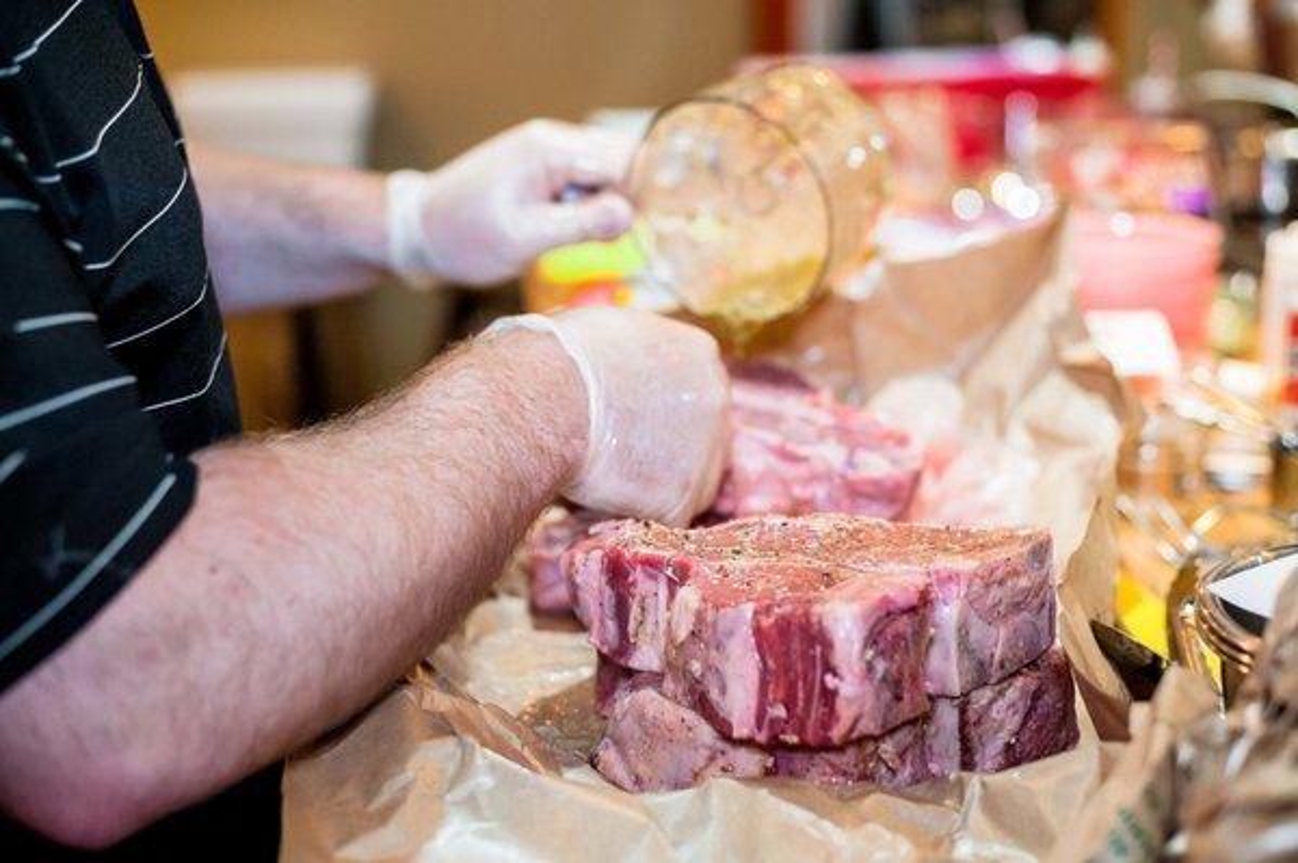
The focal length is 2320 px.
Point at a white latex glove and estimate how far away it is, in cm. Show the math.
Location: (507, 204)
Edges: (388, 245), (630, 156)
Apparent size = √((630 − 388)² + (245 − 156)²) = 258 px
Physical size ≈ 14.4 cm
Distance from the camera = focal length × physical size / apparent size = 2320 × 14.4 / 258 = 129.5 cm
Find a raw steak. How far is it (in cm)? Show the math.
Location: (814, 615)
Edges: (580, 615), (1052, 619)
Apparent size = √((1052 − 580)² + (619 − 615)²) = 472 px
Physical size ≈ 19.2 cm
Distance from the camera = focal length × physical size / apparent size = 2320 × 19.2 / 472 = 94.4 cm
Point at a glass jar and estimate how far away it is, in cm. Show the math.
Location: (758, 193)
Edges: (669, 290), (851, 91)
Apparent size = √((851 − 669)² + (290 − 91)²) = 270 px
Physical size ≈ 14.7 cm
Distance from the camera = focal length × physical size / apparent size = 2320 × 14.7 / 270 = 126.3 cm
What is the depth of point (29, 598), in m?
0.850
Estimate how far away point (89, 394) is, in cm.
87.1
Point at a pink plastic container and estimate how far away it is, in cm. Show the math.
Location: (1149, 267)
Edges: (1074, 236), (1214, 290)
Apparent size = √((1214 − 1074)² + (290 − 236)²) = 150 px
Physical size ≈ 9.2 cm
Distance from the camera = focal length × physical size / apparent size = 2320 × 9.2 / 150 = 142.3 cm
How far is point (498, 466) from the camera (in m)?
0.968
